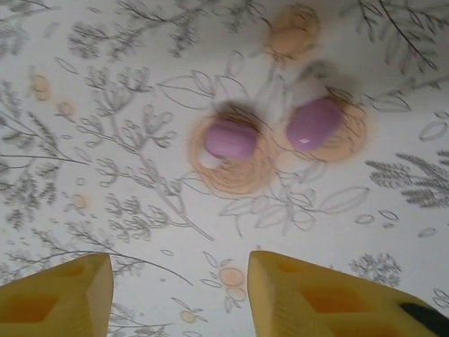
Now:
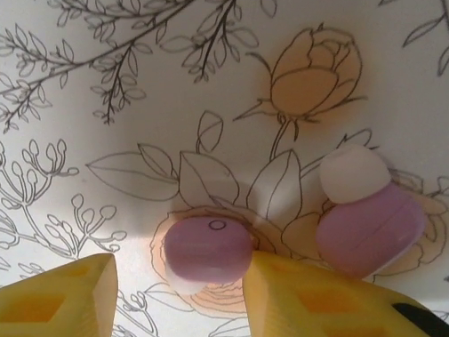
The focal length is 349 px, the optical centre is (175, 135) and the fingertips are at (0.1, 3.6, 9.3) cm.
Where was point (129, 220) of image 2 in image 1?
[179, 123]
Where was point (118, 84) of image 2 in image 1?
[186, 33]
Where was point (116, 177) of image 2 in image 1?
[175, 93]
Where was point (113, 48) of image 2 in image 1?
[186, 12]
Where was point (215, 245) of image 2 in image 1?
[231, 139]
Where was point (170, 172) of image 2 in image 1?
[209, 90]
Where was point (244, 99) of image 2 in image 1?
[256, 44]
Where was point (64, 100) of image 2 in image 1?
[152, 42]
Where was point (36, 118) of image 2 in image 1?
[133, 53]
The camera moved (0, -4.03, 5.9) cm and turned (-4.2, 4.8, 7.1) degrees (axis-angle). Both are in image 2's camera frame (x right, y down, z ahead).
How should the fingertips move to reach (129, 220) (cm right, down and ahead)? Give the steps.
Same point in image 1: (179, 123)
Lens distortion: small
Corrected for the turn = (179, 123) rotated by (4.2, -4.8, -7.1) degrees = (147, 99)
Shift in y = 99 − 220 = -121 px
Pixels from centre = 99 − 135 = -36 px
Depth = (focal length × move down − pixels from centre × move ahead) ÷ shift = (349 × (-4.03) − (-36) × 5.9) ÷ (-121) = (-1406.47 − (-212.4)) ÷ (-121) = -1194.07 ÷ (-121) = 9.9 cm
Right of the camera = (x − centre x) × depth ÷ focal length = (129 − 175) × 9.9 ÷ 349 = -1.3 cm
Down from the camera = (y − centre y) × depth ÷ focal length = (220 − 135) × 9.9 ÷ 349 = 2.4 cm
From the fingertips = (right, down, depth) − fingertips = (-1.3, 2.4, 9.9) − (0.1, 3.6, 9.3) = (-1.4, -1.2, 0.6) cm
Between the fingers? maybe
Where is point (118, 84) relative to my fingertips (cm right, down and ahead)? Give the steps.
Same point in image 1: (186, 33)
Lens distortion: small
Corrected for the turn = (186, 33) rotated by (4.2, -4.8, -7.1) degrees = (142, 6)
Shift in y = 6 − 84 = -78 px
Pixels from centre = 6 − 135 = -129 px
Depth = (focal length × move down − pixels from centre × move ahead) ÷ shift = (349 × (-4.03) − (-129) × 5.9) ÷ (-78) = (-1406.47 − (-761.1)) ÷ (-78) = -645.37 ÷ (-78) = 8.3 cm
Right of the camera = (x − centre x) × depth ÷ focal length = (118 − 175) × 8.3 ÷ 349 = -1.4 cm
Down from the camera = (y − centre y) × depth ÷ focal length = (84 − 135) × 8.3 ÷ 349 = -1.2 cm
From the fingertips = (right, down, depth) − fingertips = (-1.4, -1.2, 8.3) − (0.1, 3.6, 9.3) = (-1.5, -4.8, -1.0) cm
Between the fingers? no
